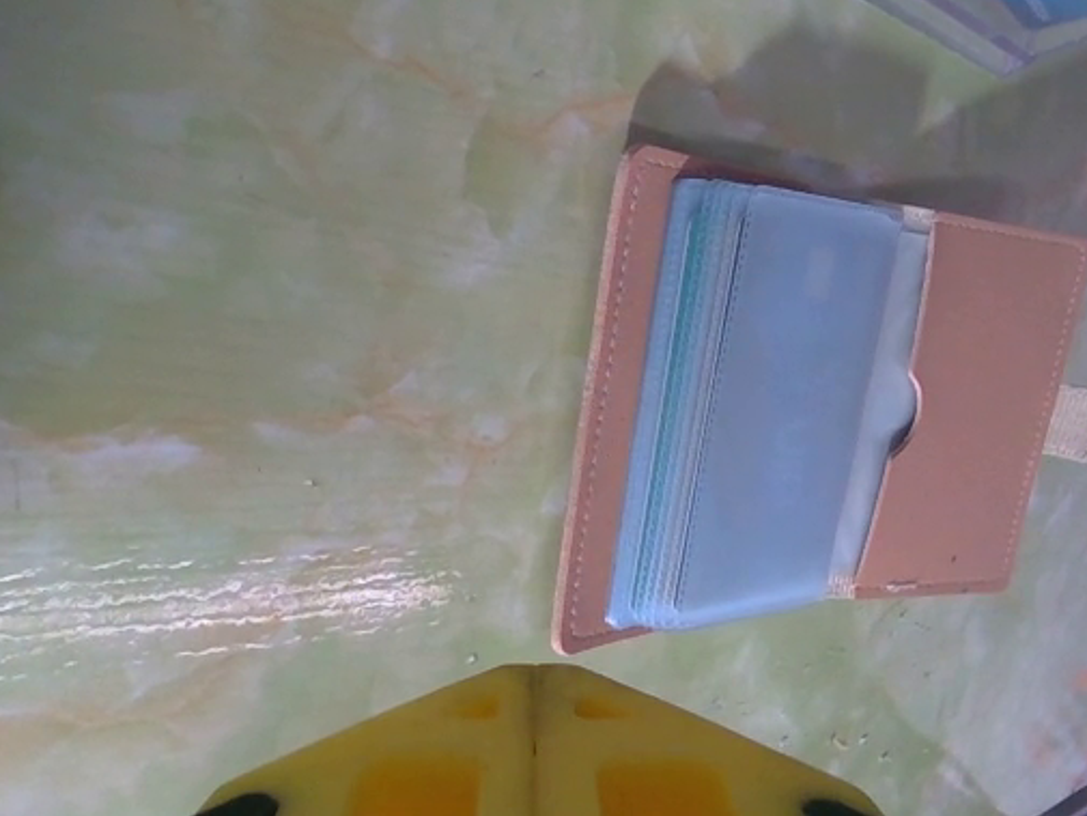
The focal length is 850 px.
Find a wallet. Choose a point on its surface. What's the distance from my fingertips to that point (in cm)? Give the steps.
Where the fingertips would meet: at (534, 658), depth ~ 9.5 cm
Wallet: at (823, 373), depth ~ 19.2 cm
Ahead = object depth - fingertip depth = 19.2 - 9.5 = 9.7 cm
Right of the fingertips ~ 6.7 cm
Down from the fingertips ~ -3.4 cm
Total distance = sqrt(ahead**2 + right**2 + down**2) = sqrt(9.7**2 + 6.7**2 + (-3.4)**2) = 12.3 cm
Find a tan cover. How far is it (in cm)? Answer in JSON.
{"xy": [1001, 296], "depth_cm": 22.5}
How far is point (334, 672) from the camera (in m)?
0.15
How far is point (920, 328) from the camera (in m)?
0.21
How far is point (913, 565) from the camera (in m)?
0.23
